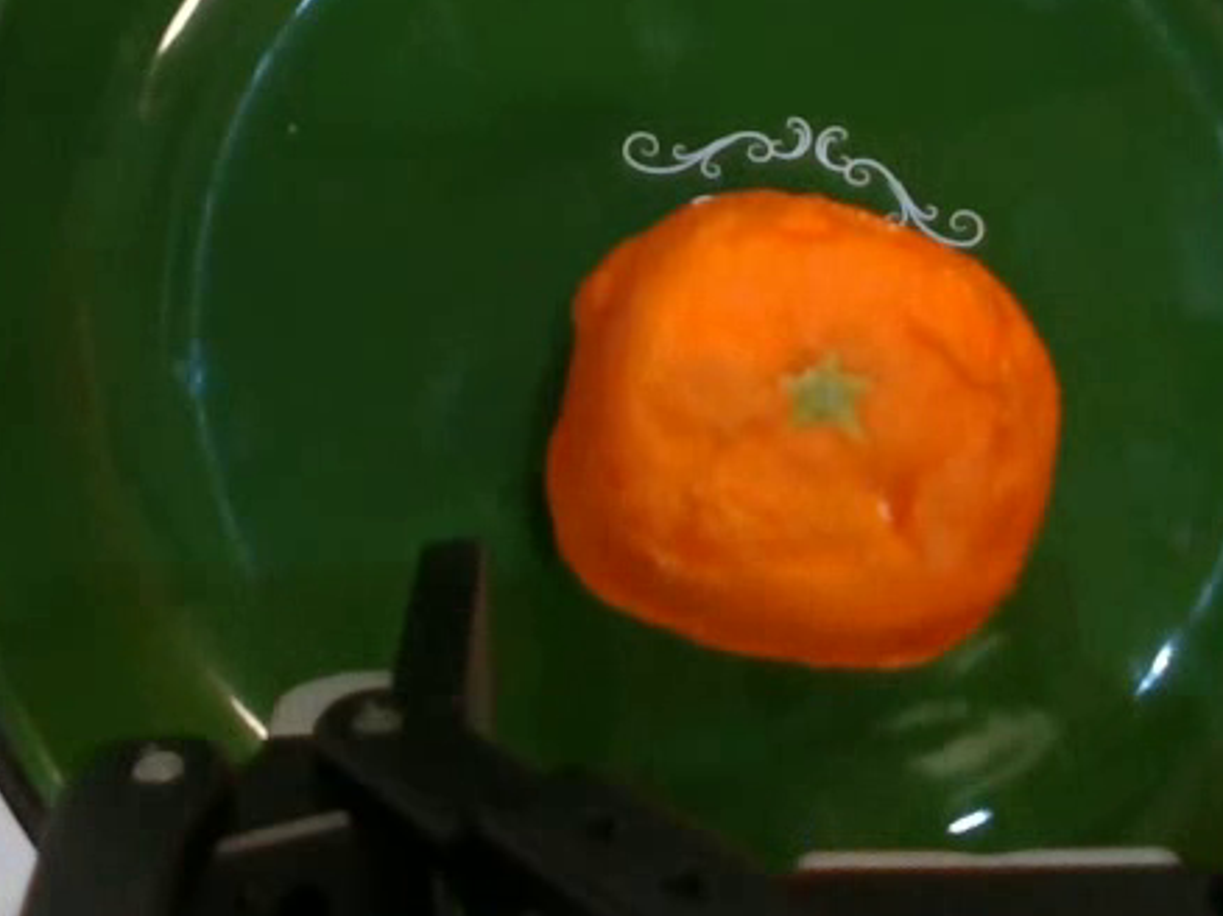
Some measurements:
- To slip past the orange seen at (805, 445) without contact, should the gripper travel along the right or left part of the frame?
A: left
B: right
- A
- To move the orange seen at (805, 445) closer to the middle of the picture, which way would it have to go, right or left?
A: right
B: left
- B
